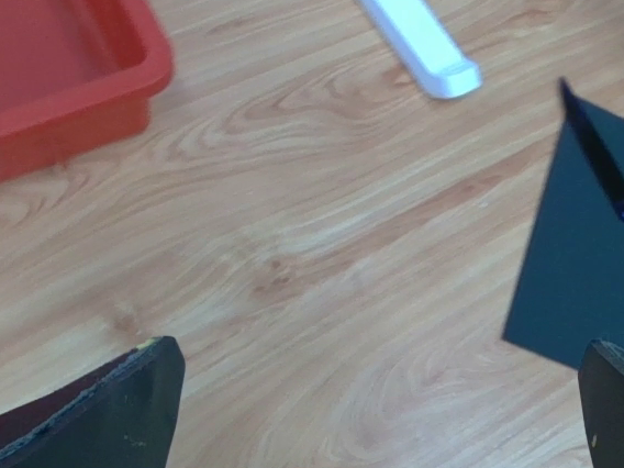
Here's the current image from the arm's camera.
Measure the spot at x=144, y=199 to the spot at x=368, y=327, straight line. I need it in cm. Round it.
16
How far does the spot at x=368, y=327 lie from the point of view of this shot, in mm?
429
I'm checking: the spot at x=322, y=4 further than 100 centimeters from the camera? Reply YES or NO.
NO.
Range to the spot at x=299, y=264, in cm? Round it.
44
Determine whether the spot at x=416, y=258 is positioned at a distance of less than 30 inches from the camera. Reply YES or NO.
YES.
